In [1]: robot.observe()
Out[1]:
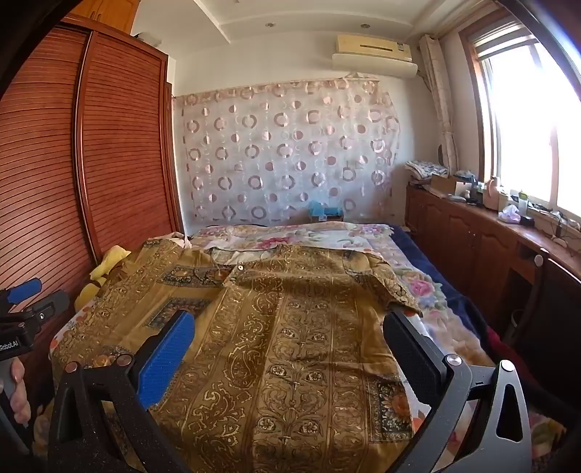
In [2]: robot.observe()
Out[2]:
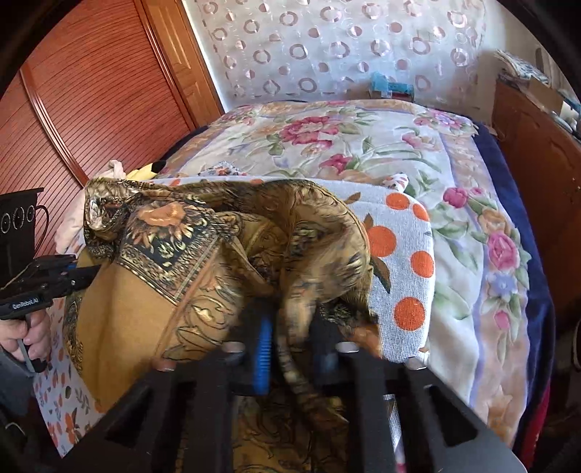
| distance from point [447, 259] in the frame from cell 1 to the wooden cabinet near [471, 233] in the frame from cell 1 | 0.3 meters |
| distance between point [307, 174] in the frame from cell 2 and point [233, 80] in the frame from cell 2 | 1.7 meters |
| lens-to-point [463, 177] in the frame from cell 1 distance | 1.4 meters |
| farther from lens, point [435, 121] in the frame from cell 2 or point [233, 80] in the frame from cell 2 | Point [233, 80] in the frame from cell 2 |
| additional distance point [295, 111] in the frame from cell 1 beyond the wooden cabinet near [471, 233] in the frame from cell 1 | 0.8 meters |
